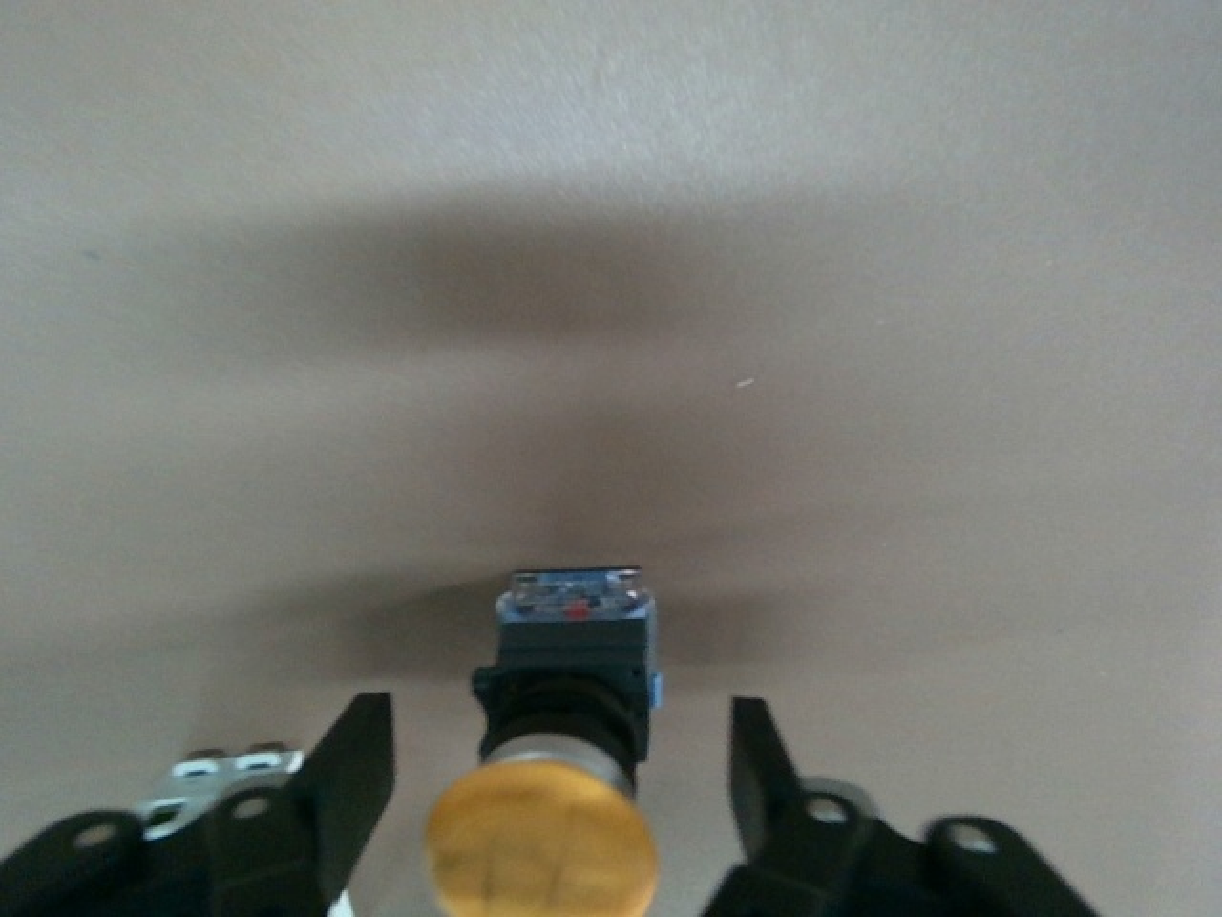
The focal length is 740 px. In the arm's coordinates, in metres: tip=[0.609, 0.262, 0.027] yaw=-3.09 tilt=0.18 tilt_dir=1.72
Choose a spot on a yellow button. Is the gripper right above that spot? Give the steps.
Yellow button: pixel (527, 839)
Where the gripper would land: (571, 652)
Offset right in the image ~ -0.004 m
Offset up in the image ~ 0.014 m (measured in the arm's xy plane; from this camera angle, the point appears below the landing spot)
Image right, in the arm's axes = (cos(yaw), sin(yaw)) = (cos(-3.09), sin(-3.09)) = (-0.999, -0.052)
Image up, in the arm's axes = (-sin(yaw), cos(yaw)) = (0.052, -0.999)
Move = offset right * image right + offset up * image up = -0.004 * (-0.999, -0.052) + 0.014 * (0.052, -0.999) = (0.005, -0.014) m
New position = tip + move = (0.609, 0.262) + (0.005, -0.014) = (0.614, 0.248) m
Length of the move = sqrt(0.005**2 + (-0.014)**2) = 0.015 m
Lined up (within 0.02 m)? 0.015 < 0.02, so yes
